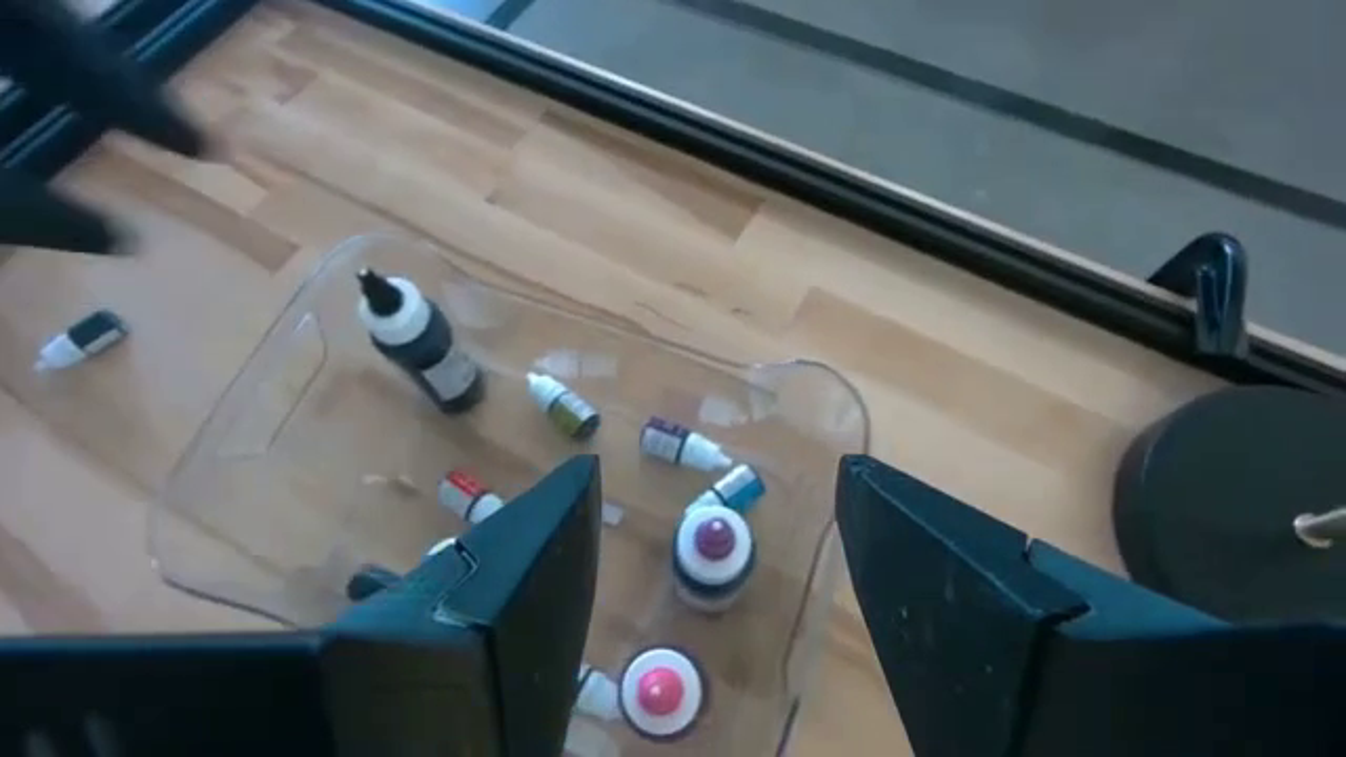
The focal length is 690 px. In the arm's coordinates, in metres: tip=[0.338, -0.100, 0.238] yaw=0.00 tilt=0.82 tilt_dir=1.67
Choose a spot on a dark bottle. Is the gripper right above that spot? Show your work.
Dark bottle: pixel (404, 318)
Spot straight below the gripper: (747, 640)
Gap right in the image ≈ -0.146 m
Gap up in the image ≈ 0.128 m
Image right, in the arm's axes = (cos(yaw), sin(yaw)) = (cos(0.00), sin(0.00)) = (1.000, 0.000)
Image up, in the arm's axes = (-sin(yaw), cos(yaw)) = (0.000, 1.000)
Move = gap right × image right + gap up × image up = -0.146 × (1.000, 0.000) + 0.128 × (0.000, 1.000) = (-0.146, 0.128) m
Goal = tip + move = (0.338, -0.100) + (-0.146, 0.128) = (0.192, 0.028) m
Length of the move = √((-0.146)² + 0.128²) = 0.194 m
Lined up (within 0.02 m)? 0.194 ≥ 0.02, so no
